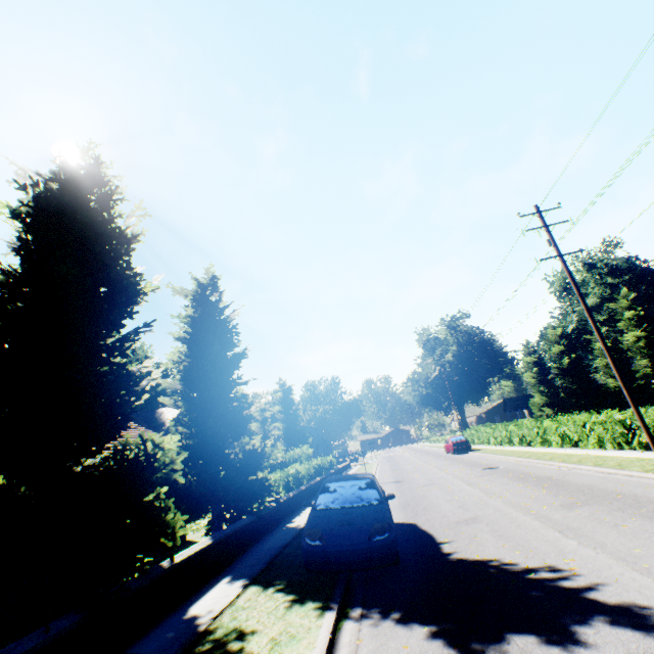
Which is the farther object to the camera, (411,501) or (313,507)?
(411,501)

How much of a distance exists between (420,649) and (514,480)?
1157 centimetres

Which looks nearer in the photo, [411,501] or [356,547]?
[356,547]

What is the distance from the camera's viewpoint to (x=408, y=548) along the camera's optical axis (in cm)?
752

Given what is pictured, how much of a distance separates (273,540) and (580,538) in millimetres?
8051

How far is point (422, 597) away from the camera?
5.13 meters

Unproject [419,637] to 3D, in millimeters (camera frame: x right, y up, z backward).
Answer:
(1170, -3923, -4137)

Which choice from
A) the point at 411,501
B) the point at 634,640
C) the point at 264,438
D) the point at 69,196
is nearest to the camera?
the point at 634,640

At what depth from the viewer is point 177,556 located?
6.96 meters

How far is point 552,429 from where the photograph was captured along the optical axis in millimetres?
21062

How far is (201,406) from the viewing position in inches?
475

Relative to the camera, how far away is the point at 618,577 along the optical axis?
464cm

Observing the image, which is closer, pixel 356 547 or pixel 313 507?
pixel 356 547

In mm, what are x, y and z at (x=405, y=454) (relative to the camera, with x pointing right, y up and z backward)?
(11968, -19477, -50062)

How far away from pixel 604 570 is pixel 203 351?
489 inches

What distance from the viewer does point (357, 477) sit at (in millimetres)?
8539

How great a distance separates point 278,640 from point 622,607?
436 cm

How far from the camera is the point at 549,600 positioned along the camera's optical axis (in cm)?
440

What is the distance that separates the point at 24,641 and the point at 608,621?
6962mm

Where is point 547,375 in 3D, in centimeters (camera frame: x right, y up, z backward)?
(2990, -659, -4441)

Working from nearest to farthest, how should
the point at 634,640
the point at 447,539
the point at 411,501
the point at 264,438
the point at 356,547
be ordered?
the point at 634,640
the point at 356,547
the point at 447,539
the point at 411,501
the point at 264,438

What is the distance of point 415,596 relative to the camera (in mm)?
5211

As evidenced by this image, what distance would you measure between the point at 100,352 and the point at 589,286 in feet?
219
